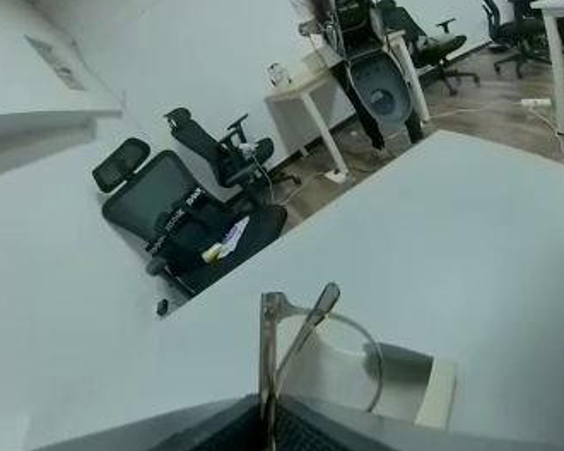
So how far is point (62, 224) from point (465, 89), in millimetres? ~3311 millimetres
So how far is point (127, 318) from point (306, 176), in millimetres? ~1993 millimetres
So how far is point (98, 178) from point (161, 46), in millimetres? ~1725 millimetres
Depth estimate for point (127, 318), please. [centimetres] ~91.2 centimetres
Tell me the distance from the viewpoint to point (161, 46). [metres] ~2.134 metres
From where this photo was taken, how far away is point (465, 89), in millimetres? ~2187 millimetres
